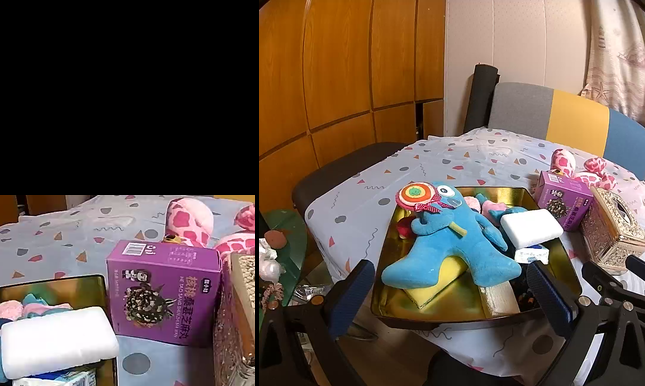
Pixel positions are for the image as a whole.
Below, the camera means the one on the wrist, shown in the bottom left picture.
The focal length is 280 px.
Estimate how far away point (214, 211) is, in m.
0.638
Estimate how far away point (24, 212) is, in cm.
121.7
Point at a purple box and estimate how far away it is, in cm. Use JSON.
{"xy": [164, 296], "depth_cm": 28.6}
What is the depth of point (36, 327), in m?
0.237
